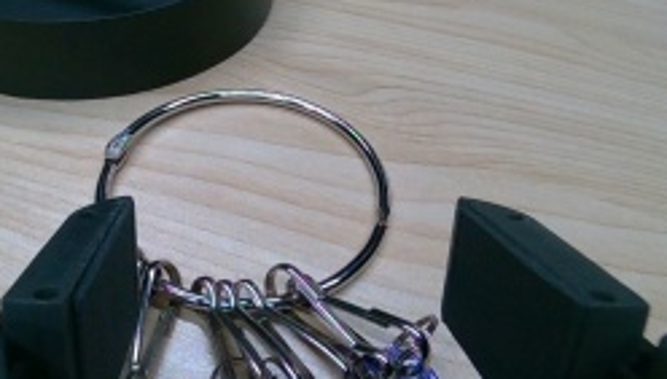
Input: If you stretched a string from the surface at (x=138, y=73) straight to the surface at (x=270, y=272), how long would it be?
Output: 9cm.
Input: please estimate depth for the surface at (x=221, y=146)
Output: 18cm.
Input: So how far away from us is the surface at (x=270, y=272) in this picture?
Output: 14cm.
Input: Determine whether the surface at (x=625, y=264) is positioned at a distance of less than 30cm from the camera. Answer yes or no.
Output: Yes.
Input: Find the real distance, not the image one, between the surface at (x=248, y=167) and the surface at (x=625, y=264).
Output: 11cm.
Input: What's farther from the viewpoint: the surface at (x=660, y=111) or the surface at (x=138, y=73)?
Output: The surface at (x=660, y=111).
